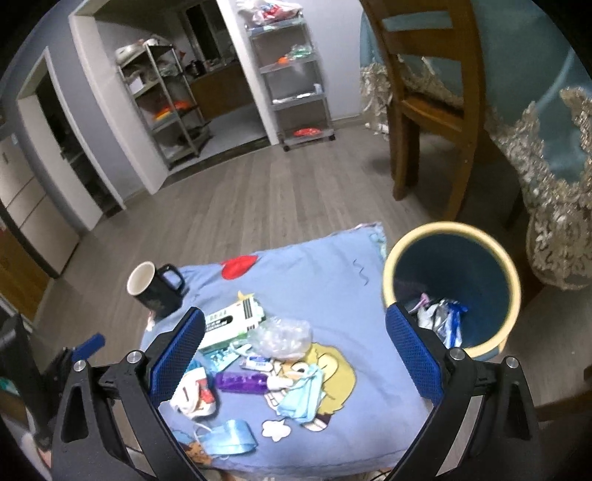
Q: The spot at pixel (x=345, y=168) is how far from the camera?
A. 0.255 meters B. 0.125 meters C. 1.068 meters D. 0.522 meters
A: C.
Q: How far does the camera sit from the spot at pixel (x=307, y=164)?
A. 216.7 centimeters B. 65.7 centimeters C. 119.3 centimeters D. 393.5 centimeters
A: C.
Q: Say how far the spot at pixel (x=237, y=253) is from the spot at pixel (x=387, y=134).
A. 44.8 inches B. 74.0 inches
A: A.
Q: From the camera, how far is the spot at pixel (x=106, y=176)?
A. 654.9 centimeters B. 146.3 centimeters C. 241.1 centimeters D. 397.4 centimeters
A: B.
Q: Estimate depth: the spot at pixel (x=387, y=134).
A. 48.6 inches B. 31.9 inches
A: A.
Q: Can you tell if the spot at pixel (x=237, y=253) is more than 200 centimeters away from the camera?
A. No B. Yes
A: A.
